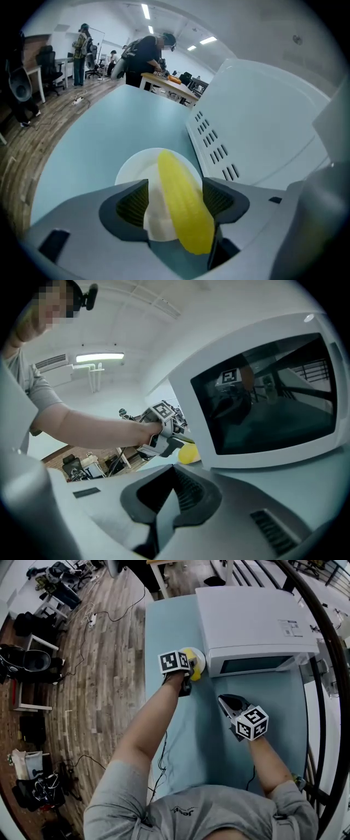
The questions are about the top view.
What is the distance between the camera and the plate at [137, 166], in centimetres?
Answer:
12.0 cm
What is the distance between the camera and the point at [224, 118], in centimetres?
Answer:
14.1 cm
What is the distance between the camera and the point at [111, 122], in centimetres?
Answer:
16.3 cm
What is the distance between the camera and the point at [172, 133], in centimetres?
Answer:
23.8 cm
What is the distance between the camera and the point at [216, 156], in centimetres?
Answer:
14.2 cm
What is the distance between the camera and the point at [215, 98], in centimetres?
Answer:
16.9 cm
